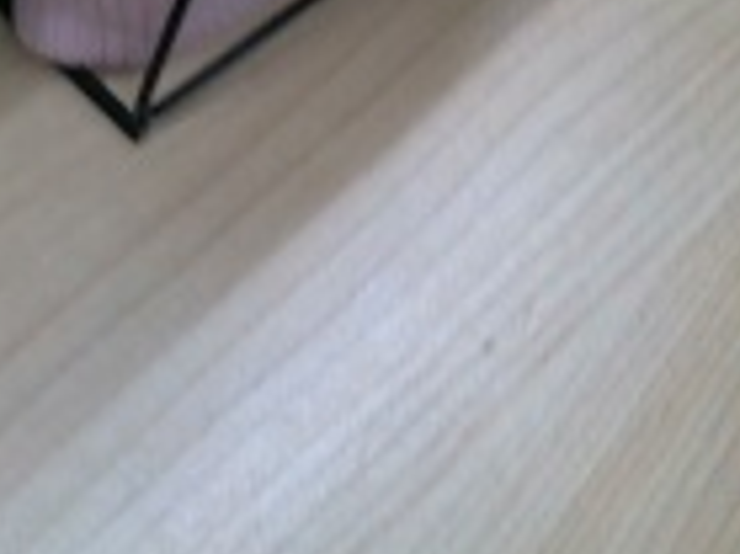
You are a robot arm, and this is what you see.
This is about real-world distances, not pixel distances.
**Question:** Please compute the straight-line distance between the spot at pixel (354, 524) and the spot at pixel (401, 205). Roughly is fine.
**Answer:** ~0.07 metres

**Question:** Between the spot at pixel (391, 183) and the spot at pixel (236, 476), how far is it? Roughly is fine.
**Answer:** ~0.07 metres

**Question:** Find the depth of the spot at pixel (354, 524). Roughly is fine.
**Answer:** ~0.22 metres

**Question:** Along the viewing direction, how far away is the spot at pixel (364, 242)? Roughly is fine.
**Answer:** ~0.25 metres

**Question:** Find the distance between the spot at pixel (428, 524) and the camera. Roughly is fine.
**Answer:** ~0.22 metres

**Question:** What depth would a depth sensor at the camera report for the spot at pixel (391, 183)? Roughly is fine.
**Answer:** ~0.25 metres

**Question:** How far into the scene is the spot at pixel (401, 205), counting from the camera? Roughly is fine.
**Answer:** ~0.25 metres

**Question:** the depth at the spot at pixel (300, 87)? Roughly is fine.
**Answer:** ~0.26 metres

